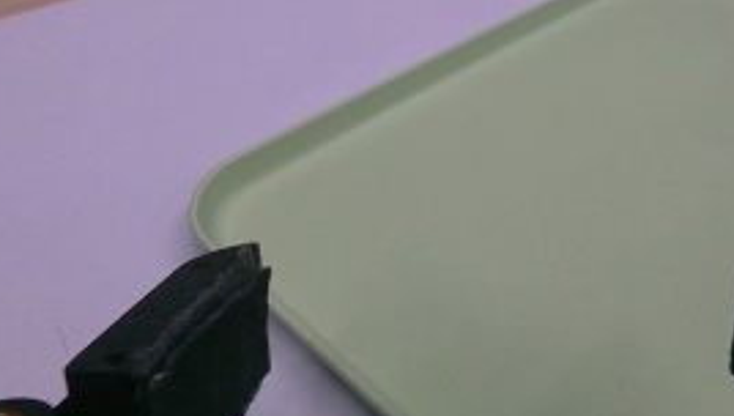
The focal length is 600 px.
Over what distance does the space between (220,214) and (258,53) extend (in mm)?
131

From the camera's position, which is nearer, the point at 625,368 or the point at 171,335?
the point at 171,335

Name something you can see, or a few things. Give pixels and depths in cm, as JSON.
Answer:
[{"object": "matte green tray", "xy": [636, 184], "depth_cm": 23.7}]

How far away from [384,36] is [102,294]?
0.679ft

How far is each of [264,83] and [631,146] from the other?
0.601ft

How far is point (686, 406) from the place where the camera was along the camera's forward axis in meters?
0.166

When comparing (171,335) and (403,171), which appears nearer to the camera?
(171,335)

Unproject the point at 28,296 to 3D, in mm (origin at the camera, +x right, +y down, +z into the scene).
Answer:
(-116, 31, 222)

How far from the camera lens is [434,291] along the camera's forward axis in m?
0.206

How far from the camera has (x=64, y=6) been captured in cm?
39.3

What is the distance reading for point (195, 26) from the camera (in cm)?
36.6

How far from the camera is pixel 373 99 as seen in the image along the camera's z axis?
279 mm

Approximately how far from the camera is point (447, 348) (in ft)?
0.620

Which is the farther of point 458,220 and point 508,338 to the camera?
point 458,220

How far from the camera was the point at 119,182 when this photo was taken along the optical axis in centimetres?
26.5

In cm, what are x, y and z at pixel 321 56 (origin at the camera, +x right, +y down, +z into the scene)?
(-2.3, -8.2, 33.3)

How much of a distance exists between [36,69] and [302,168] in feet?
0.566

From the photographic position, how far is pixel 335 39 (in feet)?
1.134
